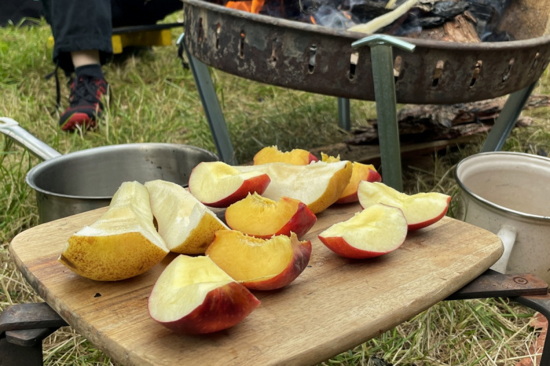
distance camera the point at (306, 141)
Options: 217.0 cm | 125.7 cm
125.7 cm
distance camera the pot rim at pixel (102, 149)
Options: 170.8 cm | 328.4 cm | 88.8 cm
88.8 cm
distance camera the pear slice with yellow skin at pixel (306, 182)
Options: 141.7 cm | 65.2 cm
65.2 cm
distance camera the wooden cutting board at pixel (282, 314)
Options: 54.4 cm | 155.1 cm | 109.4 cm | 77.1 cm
54.4 cm
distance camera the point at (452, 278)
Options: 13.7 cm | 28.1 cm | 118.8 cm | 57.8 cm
57.8 cm
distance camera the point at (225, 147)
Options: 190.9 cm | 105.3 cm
105.3 cm
